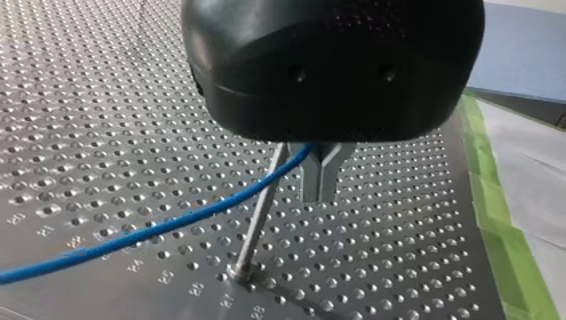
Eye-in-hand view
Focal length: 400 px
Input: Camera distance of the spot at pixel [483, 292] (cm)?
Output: Estimated at 32.0 centimetres.
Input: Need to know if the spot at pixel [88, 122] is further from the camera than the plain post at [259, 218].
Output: Yes
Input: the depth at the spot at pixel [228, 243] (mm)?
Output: It's 286 millimetres away.
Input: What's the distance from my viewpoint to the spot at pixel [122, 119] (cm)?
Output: The depth is 36.9 centimetres.
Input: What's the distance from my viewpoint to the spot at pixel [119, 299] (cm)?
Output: It's roughly 22.7 centimetres from the lens.
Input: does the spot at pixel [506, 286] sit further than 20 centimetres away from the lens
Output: Yes
